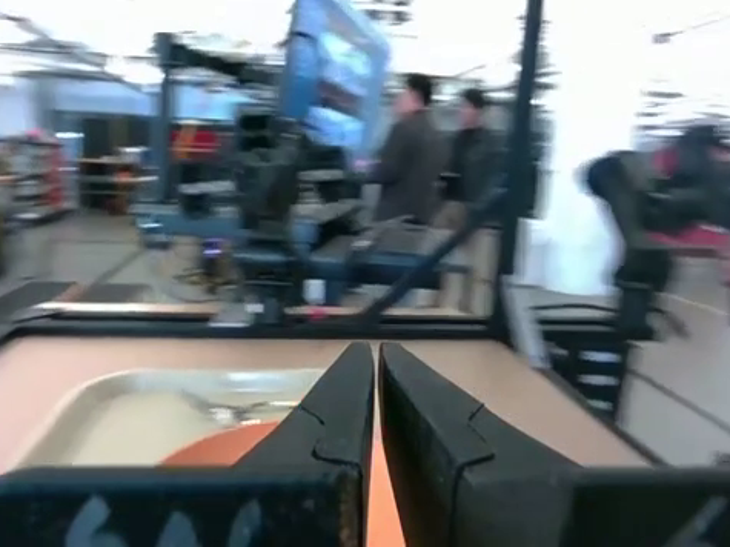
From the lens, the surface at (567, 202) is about 3991 millimeters away.
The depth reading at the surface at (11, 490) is 33 millimeters.
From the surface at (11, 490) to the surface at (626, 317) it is 960 millimeters.
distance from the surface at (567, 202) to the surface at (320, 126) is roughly 3264 millimeters
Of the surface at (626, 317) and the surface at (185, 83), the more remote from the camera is the surface at (185, 83).
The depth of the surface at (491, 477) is 55 millimeters.
